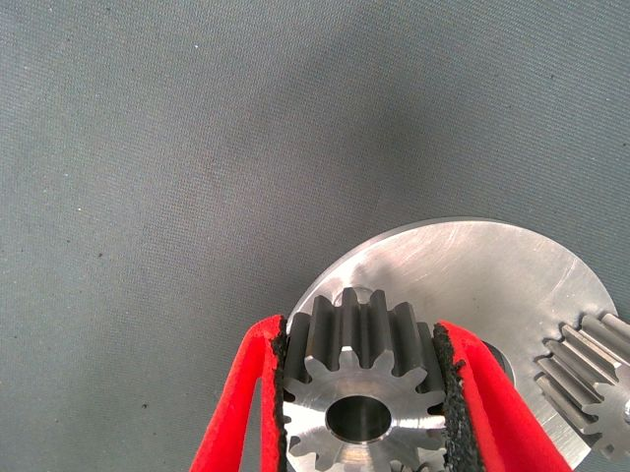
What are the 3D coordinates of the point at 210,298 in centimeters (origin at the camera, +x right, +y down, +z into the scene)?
(-3.9, 2.1, 13.5)

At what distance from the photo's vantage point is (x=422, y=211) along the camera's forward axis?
130 mm

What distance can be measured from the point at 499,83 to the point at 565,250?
61 mm

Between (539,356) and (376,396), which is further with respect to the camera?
(539,356)

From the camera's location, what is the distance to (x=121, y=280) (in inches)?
5.19

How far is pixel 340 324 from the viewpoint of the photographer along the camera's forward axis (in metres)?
0.091

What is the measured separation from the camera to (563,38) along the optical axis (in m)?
0.118

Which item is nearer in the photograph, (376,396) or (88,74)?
(376,396)

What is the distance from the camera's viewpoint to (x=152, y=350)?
140 millimetres

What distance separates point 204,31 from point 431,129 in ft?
0.248

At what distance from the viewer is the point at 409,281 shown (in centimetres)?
13.1

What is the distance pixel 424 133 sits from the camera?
12.3 centimetres

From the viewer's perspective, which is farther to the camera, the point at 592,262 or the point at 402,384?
the point at 592,262

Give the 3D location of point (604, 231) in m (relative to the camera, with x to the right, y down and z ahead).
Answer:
(0.101, -0.003, 0.136)

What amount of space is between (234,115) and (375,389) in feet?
0.292

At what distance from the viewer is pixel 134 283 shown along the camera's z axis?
13.2cm

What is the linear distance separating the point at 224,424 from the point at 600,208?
0.140m
